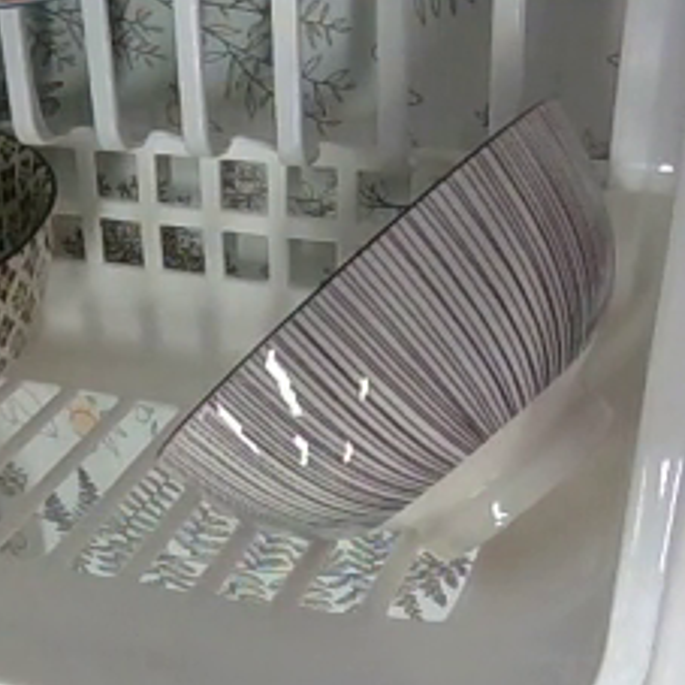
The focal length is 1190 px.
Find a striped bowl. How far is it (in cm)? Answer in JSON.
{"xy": [472, 303], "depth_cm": 22.3}
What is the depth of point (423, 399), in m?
0.227
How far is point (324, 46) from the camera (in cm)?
30.4
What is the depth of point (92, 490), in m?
0.416
